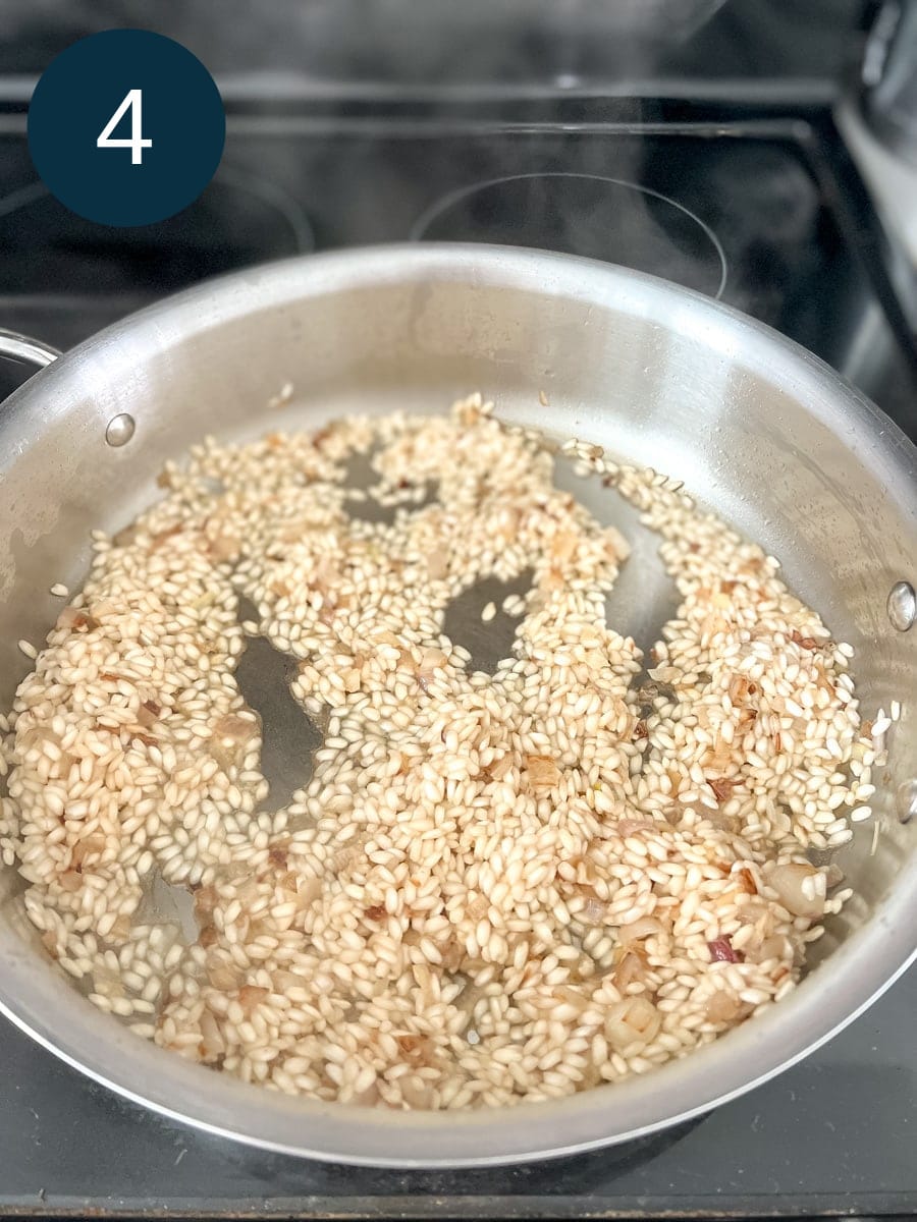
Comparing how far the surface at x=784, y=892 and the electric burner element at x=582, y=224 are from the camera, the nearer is the surface at x=784, y=892.
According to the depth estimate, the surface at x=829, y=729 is 0.627 m from the camera.
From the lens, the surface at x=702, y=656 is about 0.661 m away.
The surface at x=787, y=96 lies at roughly 0.807 m from the camera.
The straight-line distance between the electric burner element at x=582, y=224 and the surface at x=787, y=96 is 0.189 m.
